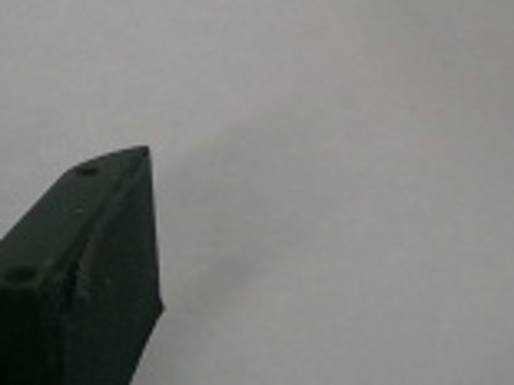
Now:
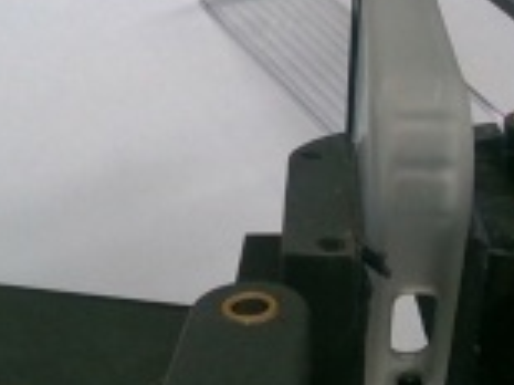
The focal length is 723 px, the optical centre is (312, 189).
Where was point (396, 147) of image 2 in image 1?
moved
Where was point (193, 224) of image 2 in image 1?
out of view
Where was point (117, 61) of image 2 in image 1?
out of view
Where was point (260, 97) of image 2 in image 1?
out of view
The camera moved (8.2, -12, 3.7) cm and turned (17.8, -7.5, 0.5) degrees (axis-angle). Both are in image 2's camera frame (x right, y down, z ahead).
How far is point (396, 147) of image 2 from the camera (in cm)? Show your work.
Same point in image 1: it moved, so can't triangulate
Depth ≈ 8.3 cm
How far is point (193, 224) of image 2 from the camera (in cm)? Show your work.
Same point in image 1: out of view, so can't triangulate
Depth ≈ 29.3 cm
